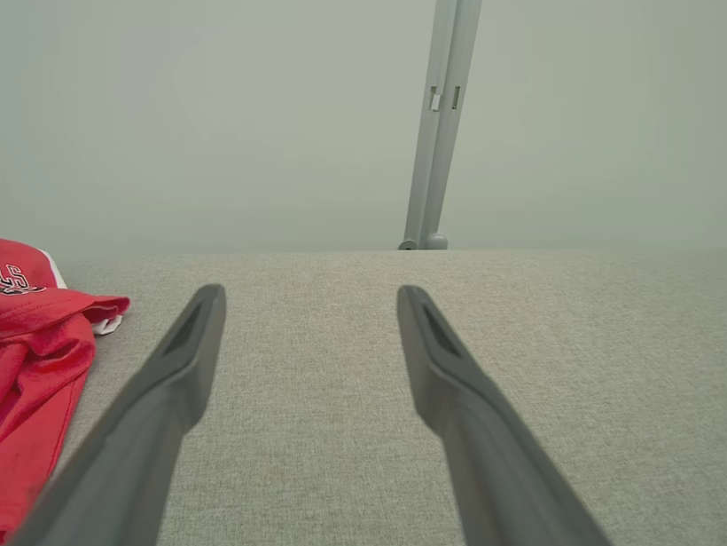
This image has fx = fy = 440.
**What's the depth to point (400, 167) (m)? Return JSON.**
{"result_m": 0.754}

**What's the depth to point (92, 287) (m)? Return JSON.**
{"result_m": 0.375}

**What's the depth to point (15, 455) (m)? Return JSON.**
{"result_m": 0.201}

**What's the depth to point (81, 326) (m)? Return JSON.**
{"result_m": 0.275}

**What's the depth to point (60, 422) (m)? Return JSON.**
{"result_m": 0.231}

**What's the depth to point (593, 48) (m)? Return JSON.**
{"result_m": 0.727}

